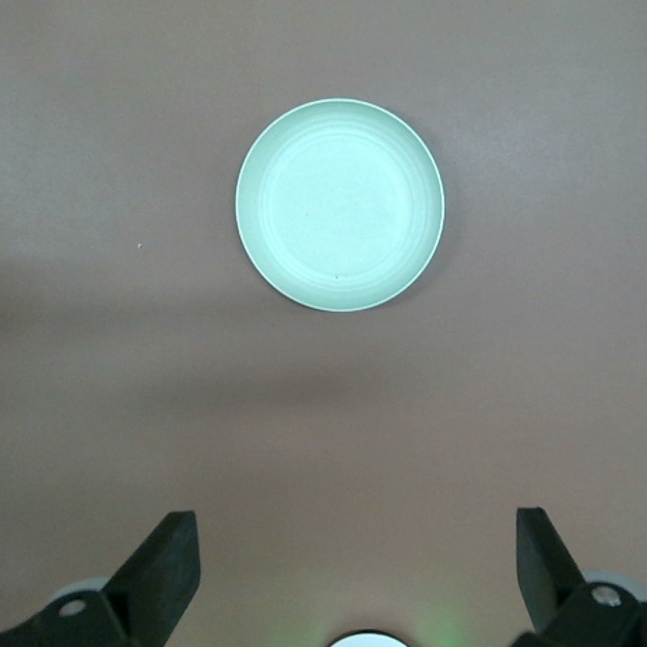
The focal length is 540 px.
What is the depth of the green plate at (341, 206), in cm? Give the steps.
Actual span ≈ 22.8 cm
Edges: (339, 98), (339, 312)
Apparent span = 312 - 98 = 214 px
Depth = focal length · actual span / apparent span = 540 · 22.8 / 214 = 57.5 cm
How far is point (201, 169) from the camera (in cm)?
59.4
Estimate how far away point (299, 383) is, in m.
0.64
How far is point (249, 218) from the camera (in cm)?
59.2
